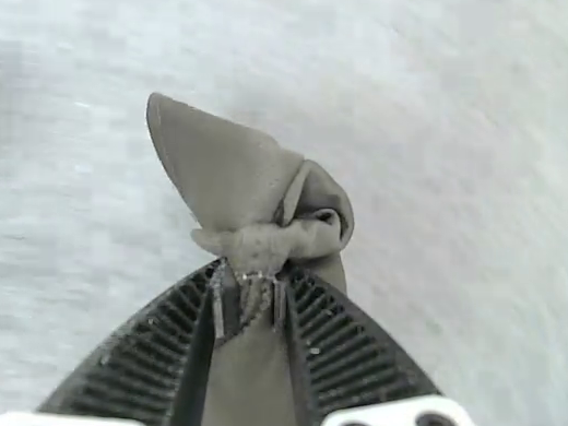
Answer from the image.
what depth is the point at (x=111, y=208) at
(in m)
0.245 meters or so.
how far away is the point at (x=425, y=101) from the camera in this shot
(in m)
0.292 meters or so.
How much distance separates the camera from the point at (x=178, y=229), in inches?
It's about 10.0 inches away.
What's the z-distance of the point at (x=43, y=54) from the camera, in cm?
23.5 centimeters.
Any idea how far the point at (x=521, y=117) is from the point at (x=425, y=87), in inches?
2.7 inches or so.
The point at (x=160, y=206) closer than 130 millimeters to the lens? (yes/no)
No
